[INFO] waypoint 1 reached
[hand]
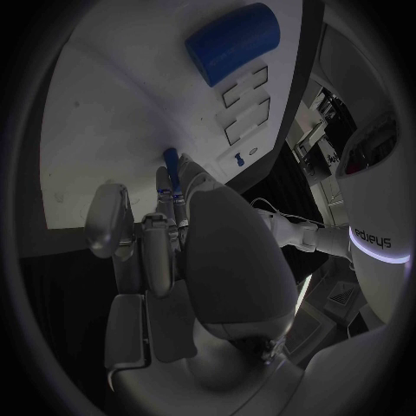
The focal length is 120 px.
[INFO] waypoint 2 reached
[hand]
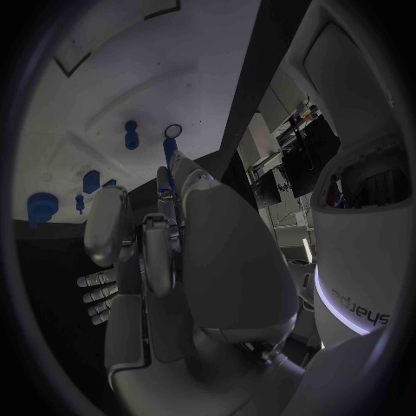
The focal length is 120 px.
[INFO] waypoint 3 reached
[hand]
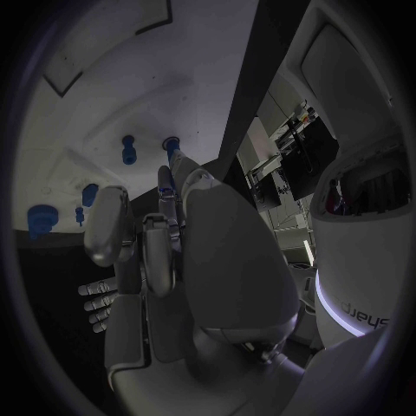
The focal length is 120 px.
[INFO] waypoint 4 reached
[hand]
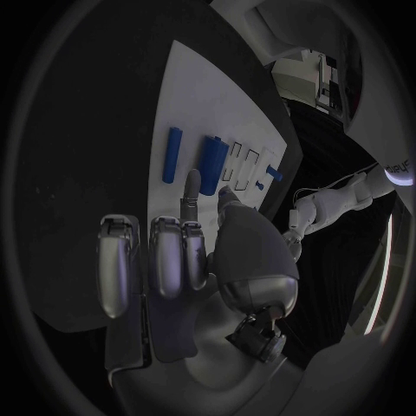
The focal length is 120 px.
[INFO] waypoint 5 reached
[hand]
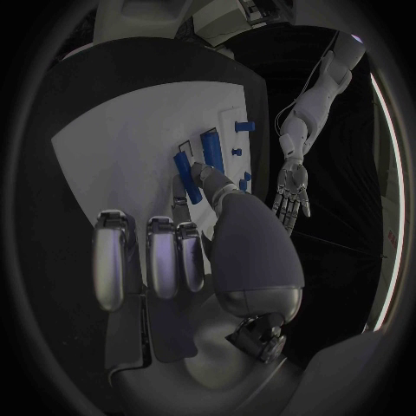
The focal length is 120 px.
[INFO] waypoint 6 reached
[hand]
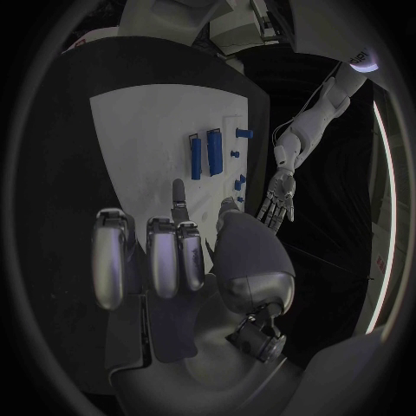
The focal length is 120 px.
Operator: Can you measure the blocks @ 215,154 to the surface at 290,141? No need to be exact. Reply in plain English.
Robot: I get 12 in.
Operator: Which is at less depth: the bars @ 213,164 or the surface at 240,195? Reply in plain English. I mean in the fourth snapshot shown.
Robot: the bars @ 213,164
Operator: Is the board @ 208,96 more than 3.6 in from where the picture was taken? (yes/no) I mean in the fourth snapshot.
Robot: Yes
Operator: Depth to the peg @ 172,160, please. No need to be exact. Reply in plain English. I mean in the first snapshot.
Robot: It's roughly 5 in from the lens.
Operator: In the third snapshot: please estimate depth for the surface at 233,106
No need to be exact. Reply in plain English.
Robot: Close to 5 in.
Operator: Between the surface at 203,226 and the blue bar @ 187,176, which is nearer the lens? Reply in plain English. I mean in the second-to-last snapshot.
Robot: The blue bar @ 187,176 is the nearer one.
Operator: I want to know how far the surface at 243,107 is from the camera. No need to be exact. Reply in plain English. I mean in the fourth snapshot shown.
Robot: Roughly 6 in.
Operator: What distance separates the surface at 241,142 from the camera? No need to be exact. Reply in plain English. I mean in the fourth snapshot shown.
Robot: The depth is 7 in.
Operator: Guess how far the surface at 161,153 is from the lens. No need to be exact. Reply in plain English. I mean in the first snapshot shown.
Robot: Estimated at 5 in.
